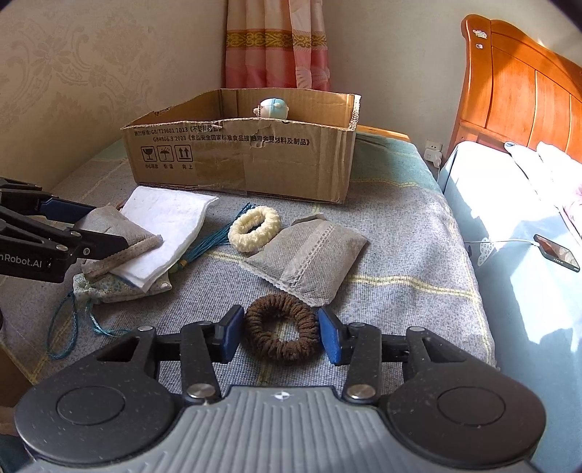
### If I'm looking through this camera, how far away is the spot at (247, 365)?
approximately 141 mm

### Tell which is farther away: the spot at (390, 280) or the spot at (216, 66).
the spot at (216, 66)

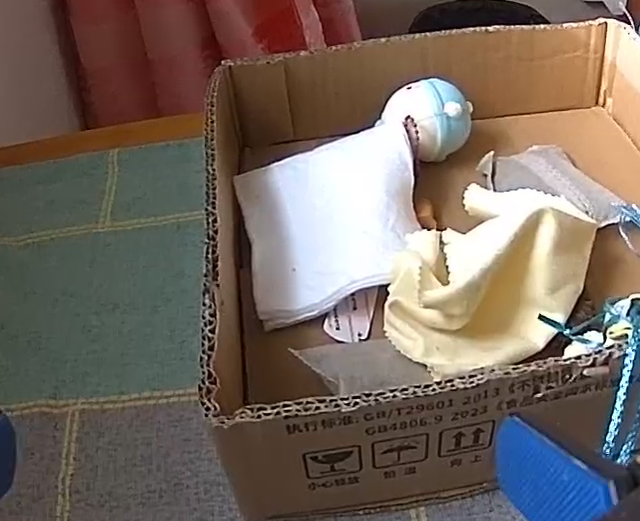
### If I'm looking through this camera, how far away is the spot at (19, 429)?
approximately 322 mm

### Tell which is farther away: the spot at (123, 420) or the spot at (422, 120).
the spot at (422, 120)

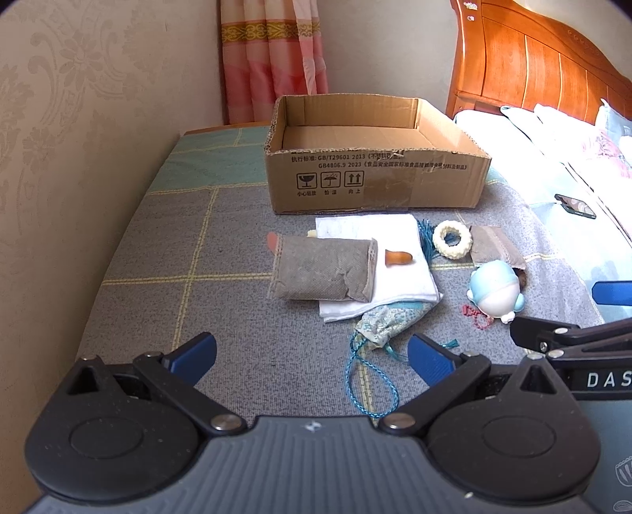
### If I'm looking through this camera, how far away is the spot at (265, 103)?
approximately 802 mm

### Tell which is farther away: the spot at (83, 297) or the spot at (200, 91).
the spot at (200, 91)

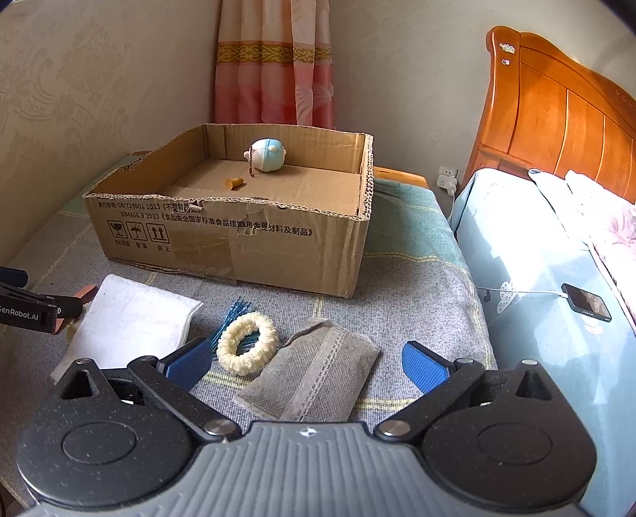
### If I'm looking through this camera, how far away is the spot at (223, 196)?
approximately 322 mm

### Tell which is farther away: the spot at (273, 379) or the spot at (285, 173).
the spot at (285, 173)

